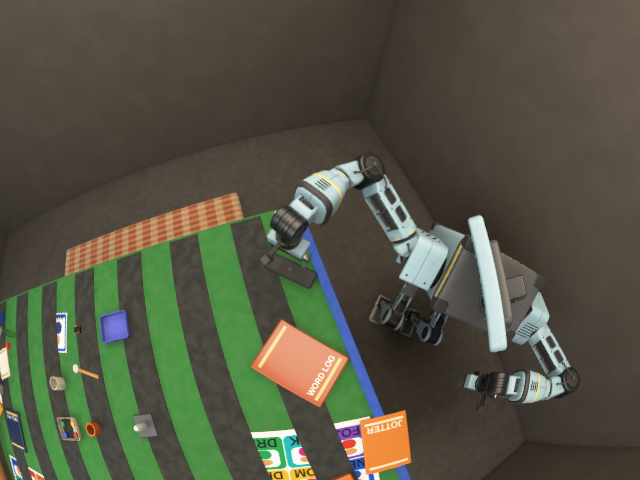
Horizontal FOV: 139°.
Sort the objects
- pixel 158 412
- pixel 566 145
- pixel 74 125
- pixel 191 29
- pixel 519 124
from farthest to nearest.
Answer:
1. pixel 74 125
2. pixel 191 29
3. pixel 519 124
4. pixel 566 145
5. pixel 158 412

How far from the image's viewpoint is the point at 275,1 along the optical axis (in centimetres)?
123.2

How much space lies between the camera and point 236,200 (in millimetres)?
1895

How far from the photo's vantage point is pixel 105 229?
1.73 metres

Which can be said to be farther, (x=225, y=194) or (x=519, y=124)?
(x=225, y=194)

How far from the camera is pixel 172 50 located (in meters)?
1.27

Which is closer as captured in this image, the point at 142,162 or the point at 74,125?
the point at 74,125

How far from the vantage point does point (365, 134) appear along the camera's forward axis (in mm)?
2461

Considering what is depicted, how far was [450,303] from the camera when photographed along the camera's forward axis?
69.7 centimetres

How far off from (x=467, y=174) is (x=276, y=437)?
5.904 feet

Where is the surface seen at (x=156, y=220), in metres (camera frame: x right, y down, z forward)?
(-1.258, -0.150, 1.751)

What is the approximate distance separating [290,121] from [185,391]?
7.480ft

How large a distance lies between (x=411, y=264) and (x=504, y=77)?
124.0 centimetres

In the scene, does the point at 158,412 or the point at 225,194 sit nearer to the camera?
the point at 158,412

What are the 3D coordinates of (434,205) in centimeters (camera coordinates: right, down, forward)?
(93.2, -28.1, 199.2)

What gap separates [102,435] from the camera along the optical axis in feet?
1.83

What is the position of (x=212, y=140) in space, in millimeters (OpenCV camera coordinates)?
(-976, -904, 2136)

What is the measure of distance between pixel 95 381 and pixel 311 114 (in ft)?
8.30

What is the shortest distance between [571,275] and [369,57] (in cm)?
221.5

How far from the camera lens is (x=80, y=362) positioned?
670mm

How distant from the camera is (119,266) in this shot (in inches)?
34.69

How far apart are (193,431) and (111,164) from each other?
2.29 metres

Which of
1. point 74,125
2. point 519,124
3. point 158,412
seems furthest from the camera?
point 74,125
